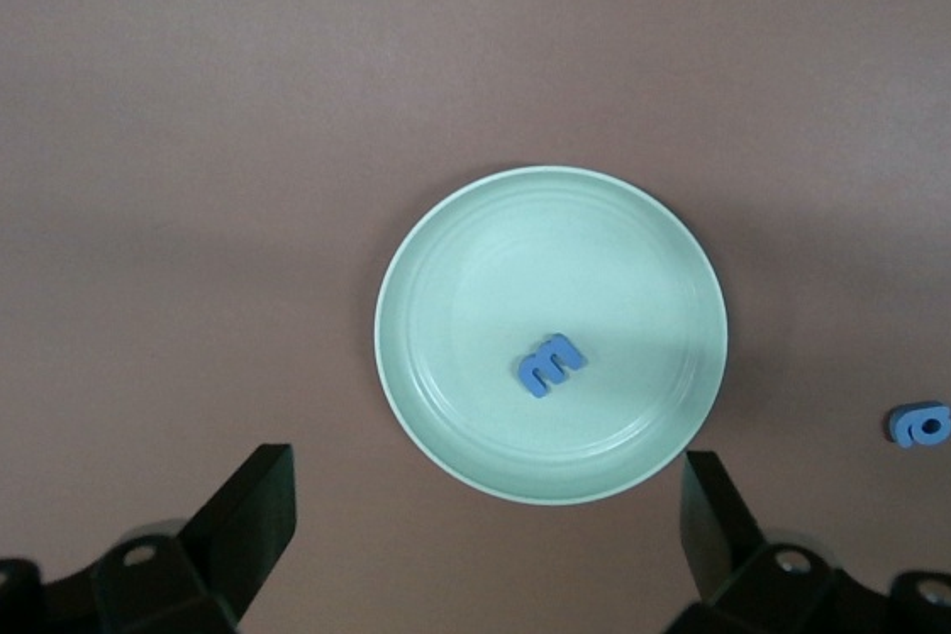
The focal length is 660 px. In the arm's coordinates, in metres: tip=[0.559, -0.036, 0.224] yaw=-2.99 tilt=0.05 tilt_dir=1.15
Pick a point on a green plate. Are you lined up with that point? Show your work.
Green plate: at (534, 253)
Going straight down, the gripper lands at: (524, 289)
Offset right in the picture ≈ 0.007 m
Offset up in the picture ≈ 0.021 m
Picture right, in the arm's axes = (cos(yaw), sin(yaw)) = (cos(-2.99), sin(-2.99)) = (-0.989, -0.151)
Picture up, in the arm's axes = (-sin(yaw), cos(yaw)) = (0.151, -0.989)
Move = offset right × picture right + offset up × picture up = 0.007 × (-0.989, -0.151) + 0.021 × (0.151, -0.989) = (-0.004, -0.022) m
Goal = tip + move = (0.559, -0.036) + (-0.004, -0.022) = (0.555, -0.058) m
Length of the move = √((-0.004)² + (-0.022)²) = 0.022 m
Lined up (within 0.02 m)? 0.022 ≥ 0.02, so no
